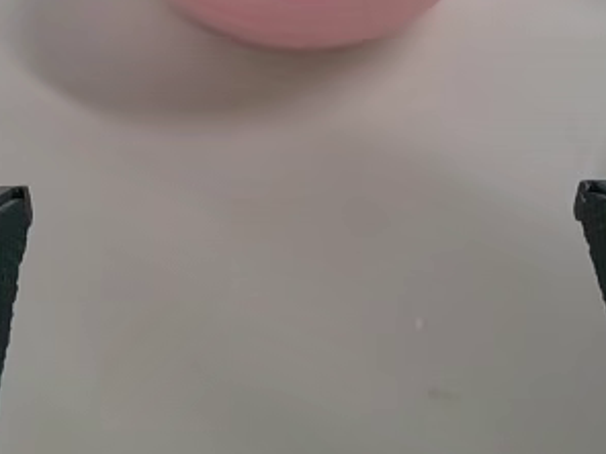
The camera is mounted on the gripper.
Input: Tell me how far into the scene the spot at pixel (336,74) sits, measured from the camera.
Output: Estimated at 27.0 cm.
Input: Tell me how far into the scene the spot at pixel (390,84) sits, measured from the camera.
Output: Estimated at 26.7 cm.
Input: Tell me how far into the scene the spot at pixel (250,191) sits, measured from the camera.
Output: Estimated at 23.9 cm.
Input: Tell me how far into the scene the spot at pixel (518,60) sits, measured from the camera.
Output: Estimated at 27.7 cm.
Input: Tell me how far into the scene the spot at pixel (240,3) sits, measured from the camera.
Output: Estimated at 24.3 cm.
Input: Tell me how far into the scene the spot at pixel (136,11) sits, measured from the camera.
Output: Estimated at 29.2 cm.
